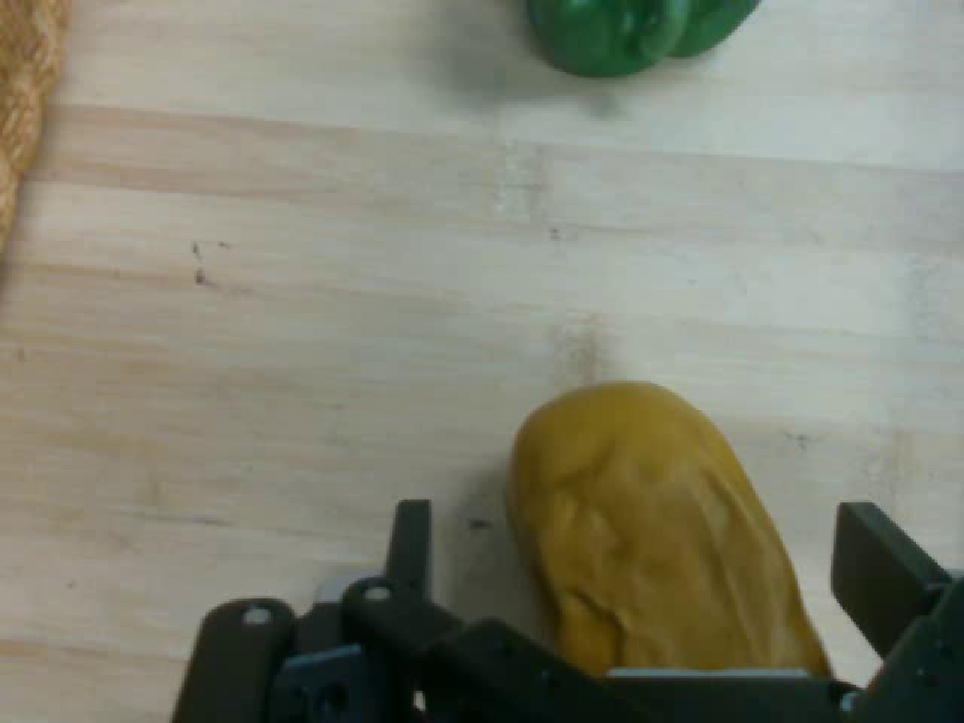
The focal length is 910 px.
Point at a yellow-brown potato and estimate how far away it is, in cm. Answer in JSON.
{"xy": [648, 533], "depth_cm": 16.9}
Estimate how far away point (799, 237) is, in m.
0.237
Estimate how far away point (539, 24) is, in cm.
24.0
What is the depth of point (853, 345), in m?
0.229
